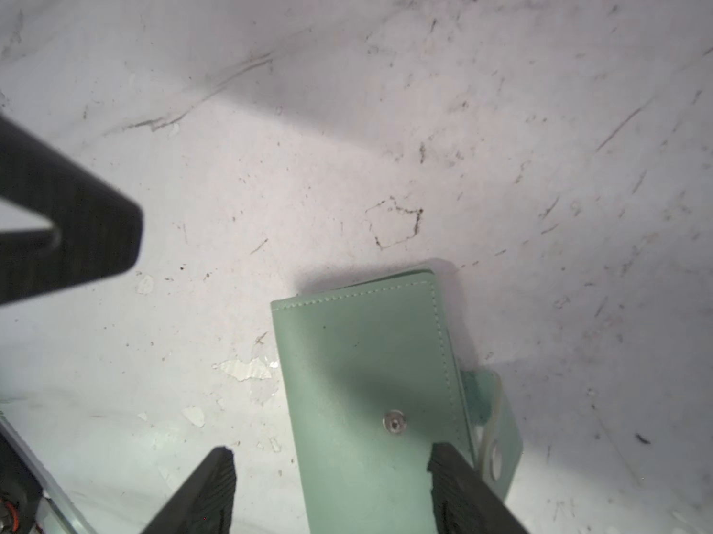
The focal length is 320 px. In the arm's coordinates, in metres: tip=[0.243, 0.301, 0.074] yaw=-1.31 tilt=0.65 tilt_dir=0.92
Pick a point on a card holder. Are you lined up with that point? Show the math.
Card holder: at (361, 378)
Where the gripper would land if lowered straight down: (365, 424)
Offset right in the image ≈ -0.002 m
Offset up in the image ≈ 0.017 m
Image right, in the arm's axes = (cos(yaw), sin(yaw)) = (cos(-1.31), sin(-1.31)) = (0.258, -0.966)
Image up, in the arm's axes = (-sin(yaw), cos(yaw)) = (0.966, 0.258)
Move = offset right * image right + offset up * image up = -0.002 * (0.258, -0.966) + 0.017 * (0.966, 0.258) = (0.016, 0.006) m
Goal = tip + move = (0.243, 0.301) + (0.016, 0.006) = (0.259, 0.307) m
Length of the move = sqrt(0.016^2 + 0.006^2) = 0.017 m
Lined up (within 0.02 m)? 0.017 < 0.02, so yes
